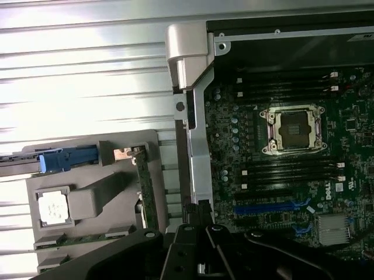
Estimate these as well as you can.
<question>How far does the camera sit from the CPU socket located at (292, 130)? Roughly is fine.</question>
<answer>352 millimetres</answer>
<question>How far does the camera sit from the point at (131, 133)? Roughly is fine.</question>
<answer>366 millimetres</answer>
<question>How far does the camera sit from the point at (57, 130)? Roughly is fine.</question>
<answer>369 millimetres</answer>
